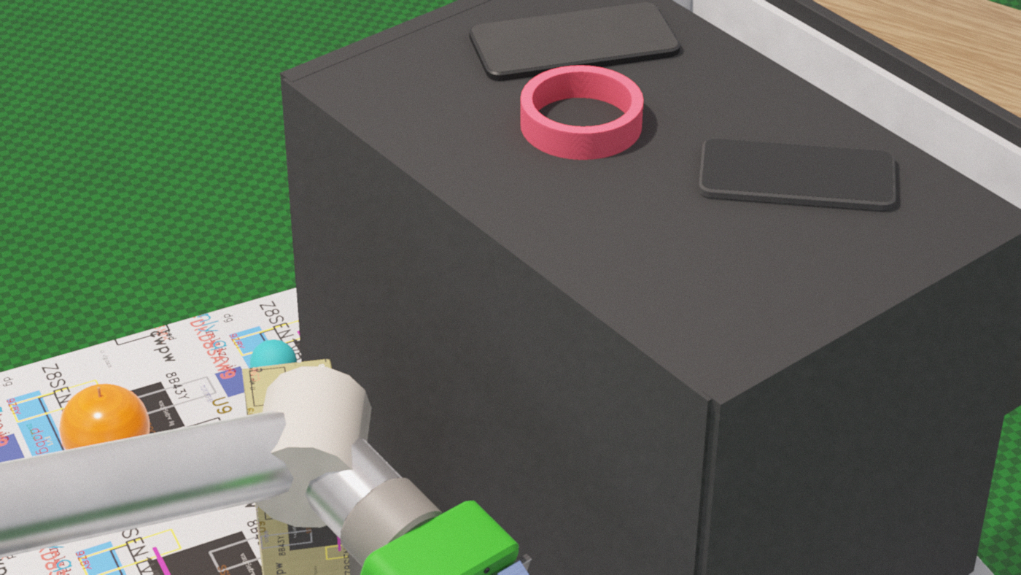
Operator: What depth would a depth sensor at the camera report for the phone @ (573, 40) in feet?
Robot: 5.7 feet.
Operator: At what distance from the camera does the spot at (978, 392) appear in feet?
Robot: 5.3 feet.
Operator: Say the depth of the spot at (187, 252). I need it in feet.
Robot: 10.6 feet.
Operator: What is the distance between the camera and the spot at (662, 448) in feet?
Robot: 4.8 feet.
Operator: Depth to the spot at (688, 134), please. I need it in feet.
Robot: 5.4 feet.
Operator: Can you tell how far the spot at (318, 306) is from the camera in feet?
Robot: 5.9 feet.
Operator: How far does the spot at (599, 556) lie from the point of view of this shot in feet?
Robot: 5.2 feet.
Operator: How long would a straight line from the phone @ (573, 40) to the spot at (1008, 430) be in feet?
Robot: 4.7 feet.
